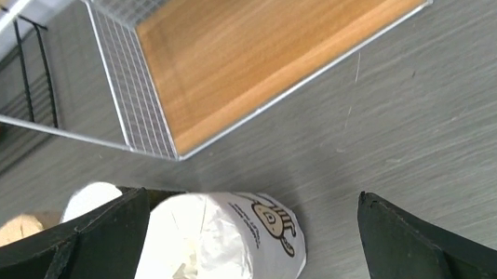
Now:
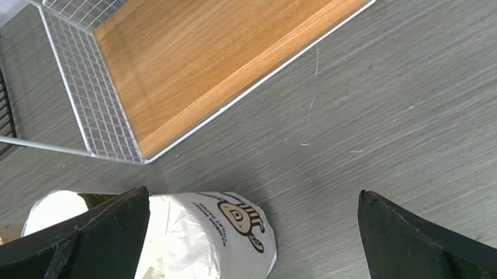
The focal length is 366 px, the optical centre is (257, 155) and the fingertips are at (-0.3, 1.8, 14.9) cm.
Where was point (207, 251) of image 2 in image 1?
[241, 252]
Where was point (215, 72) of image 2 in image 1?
[254, 73]
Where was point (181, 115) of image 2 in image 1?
[218, 115]
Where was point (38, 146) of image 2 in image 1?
[78, 137]
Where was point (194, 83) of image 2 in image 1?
[233, 83]
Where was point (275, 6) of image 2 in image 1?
[317, 10]
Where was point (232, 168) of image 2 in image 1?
[265, 170]
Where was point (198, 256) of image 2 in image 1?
[232, 256]
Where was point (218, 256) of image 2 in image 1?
[251, 257]
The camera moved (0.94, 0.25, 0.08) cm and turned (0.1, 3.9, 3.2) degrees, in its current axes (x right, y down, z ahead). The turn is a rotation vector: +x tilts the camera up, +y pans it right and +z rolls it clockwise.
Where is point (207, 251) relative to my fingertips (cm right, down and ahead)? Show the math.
In image 1: (241, 252)
Lens distortion: small
Corrected for the turn = (241, 252) rotated by (-0.1, -3.9, -3.2) degrees = (221, 255)
Shift in x = 221 - 207 = 14 px
Pixels from centre = 221 - 257 = -36 px
Depth = (focal length * move right - pixels from centre * move ahead) / shift = (366 * 0.94 - (-36) * 0.08) / 14 = (344.04 - (-2.88)) / 14 = 346.92 / 14 = 24.8 cm
Right of the camera = (x - centre x) * depth / focal length = (207 - 257) * 24.8 / 366 = -3.4 cm
Down from the camera = (y - centre y) * depth / focal length = (251 - 155) * 24.8 / 366 = 6.5 cm
From the fingertips = (right, down, depth) - fingertips = (-3.4, 6.5, 24.8) - (-0.3, 1.8, 14.9) = (-3.1, 4.7, 9.9) cm
Between the fingers? no
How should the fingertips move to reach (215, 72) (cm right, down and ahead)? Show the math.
In image 1: (254, 73)
Lens distortion: small
Corrected for the turn = (254, 73) rotated by (-0.1, -3.9, -3.2) degrees = (224, 74)
Shift in x = 224 - 215 = 9 px, too small to triangulate
Depth by eye: about 37.5 cm
Right of the camera = (x - centre x) * depth / focal length = (215 - 257) * 37.5 / 366 = -4.3 cm
Down from the camera = (y - centre y) * depth / focal length = (72 - 155) * 37.5 / 366 = -8.5 cm
From the fingertips = (right, down, depth) - fingertips = (-4.3, -8.5, 37.5) - (-0.3, 1.8, 14.9) = (-4.0, -10.3, 22.6) cm
Between the fingers? no
